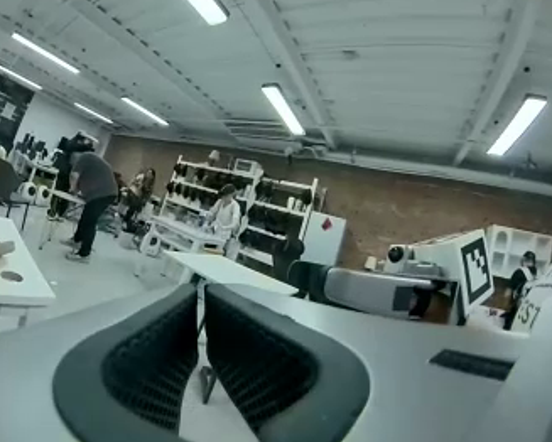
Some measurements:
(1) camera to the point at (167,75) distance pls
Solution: 118.5 inches
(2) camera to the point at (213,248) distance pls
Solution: 121.8 inches
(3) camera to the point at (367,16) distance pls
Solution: 67.9 inches
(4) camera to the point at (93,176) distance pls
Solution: 85.9 inches
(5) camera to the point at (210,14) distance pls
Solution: 59.4 inches
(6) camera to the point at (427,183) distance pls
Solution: 159.3 inches
